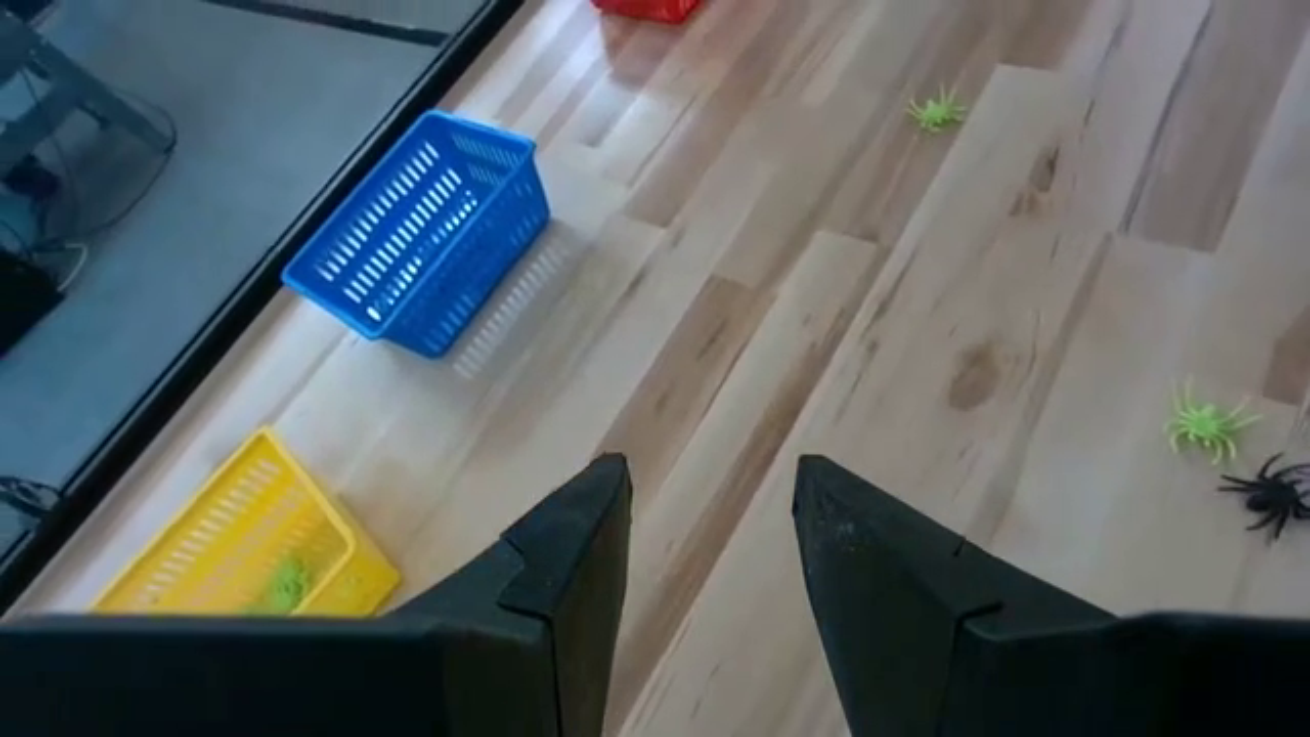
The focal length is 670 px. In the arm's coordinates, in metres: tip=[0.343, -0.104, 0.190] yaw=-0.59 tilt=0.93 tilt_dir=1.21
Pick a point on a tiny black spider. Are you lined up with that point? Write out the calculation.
Tiny black spider: pixel (1276, 494)
Where the gripper would land if lowered vertically: (828, 662)
Error right in the picture ≈ 0.174 m
Error up in the picture ≈ 0.051 m
Picture right, in the arm's axes = (cos(yaw), sin(yaw)) = (cos(-0.59), sin(-0.59)) = (0.831, -0.556)
Picture up, in the arm's axes = (-sin(yaw), cos(yaw)) = (0.556, 0.831)
Move = error right * picture right + error up * picture up = 0.174 * (0.831, -0.556) + 0.051 * (0.556, 0.831) = (0.173, -0.054) m
Target = tip + move = (0.343, -0.104) + (0.173, -0.054) = (0.516, -0.158) m
Length of the move = sqrt(0.173^2 + (-0.054)^2) = 0.181 m
Lined up (within 0.02 m)? 0.181 >= 0.02, so no
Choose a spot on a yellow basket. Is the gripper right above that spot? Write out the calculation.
Yellow basket: pixel (260, 521)
Where the gripper would land if lowered vertically: (828, 662)
Error right in the picture ≈ -0.304 m
Error up in the picture ≈ 0.084 m
Picture right, in the arm's axes = (cos(yaw), sin(yaw)) = (cos(-0.59), sin(-0.59)) = (0.831, -0.556)
Picture up, in the arm's axes = (-sin(yaw), cos(yaw)) = (0.556, 0.831)
Move = error right * picture right + error up * picture up = -0.304 * (0.831, -0.556) + 0.084 * (0.556, 0.831) = (-0.206, 0.239) m
Target = tip + move = (0.343, -0.104) + (-0.206, 0.239) = (0.137, 0.135) m
Length of the move = sqrt((-0.206)^2 + 0.239^2) = 0.316 m
Lined up (within 0.02 m)? 0.316 >= 0.02, so no
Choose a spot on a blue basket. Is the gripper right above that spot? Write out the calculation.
Blue basket: pixel (402, 265)
Where the gripper would land if lowered vertically: (828, 662)
Error right in the picture ≈ -0.260 m
Error up in the picture ≈ 0.270 m
Picture right, in the arm's axes = (cos(yaw), sin(yaw)) = (cos(-0.59), sin(-0.59)) = (0.831, -0.556)
Picture up, in the arm's axes = (-sin(yaw), cos(yaw)) = (0.556, 0.831)
Move = error right * picture right + error up * picture up = -0.260 * (0.831, -0.556) + 0.270 * (0.556, 0.831) = (-0.066, 0.369) m
Target = tip + move = (0.343, -0.104) + (-0.066, 0.369) = (0.277, 0.265) m
Length of the move = sqrt((-0.066)^2 + 0.369^2) = 0.375 m
Lined up (within 0.02 m)? 0.375 >= 0.02, so no
